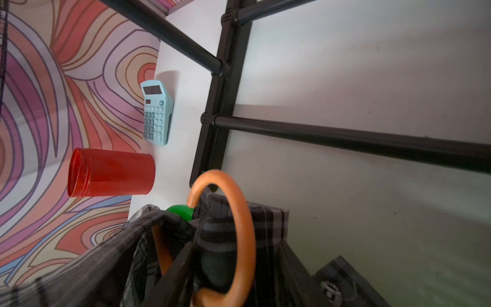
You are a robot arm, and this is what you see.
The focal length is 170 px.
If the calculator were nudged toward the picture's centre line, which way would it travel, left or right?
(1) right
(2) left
(1)
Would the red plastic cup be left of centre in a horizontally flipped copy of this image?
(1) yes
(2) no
(2)
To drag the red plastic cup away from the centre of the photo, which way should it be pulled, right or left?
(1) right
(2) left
(2)
